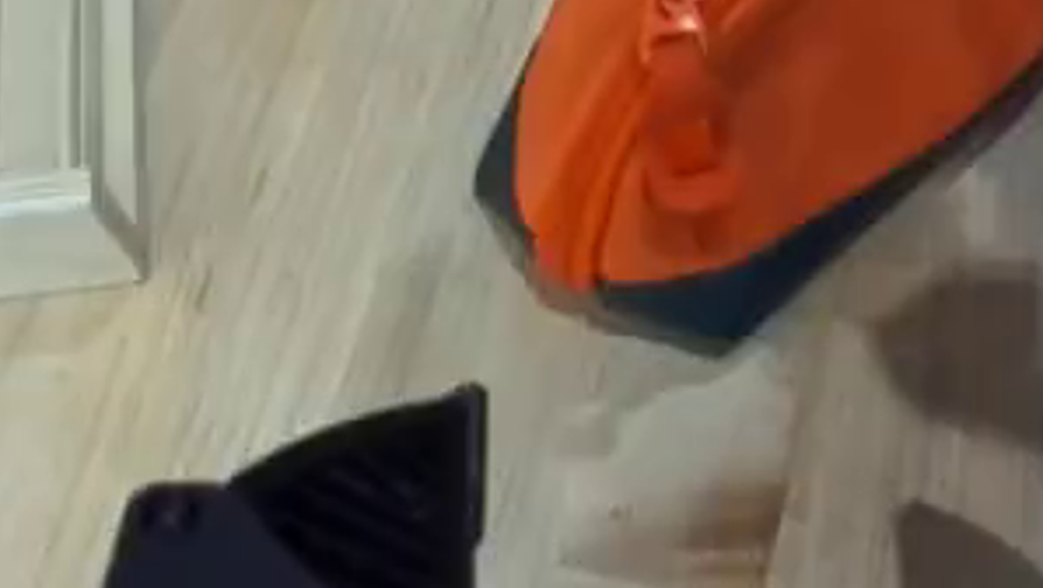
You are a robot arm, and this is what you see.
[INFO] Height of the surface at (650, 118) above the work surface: 0.07 m
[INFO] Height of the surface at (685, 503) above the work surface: 0.00 m
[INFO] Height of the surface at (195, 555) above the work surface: 0.17 m
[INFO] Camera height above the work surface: 0.28 m
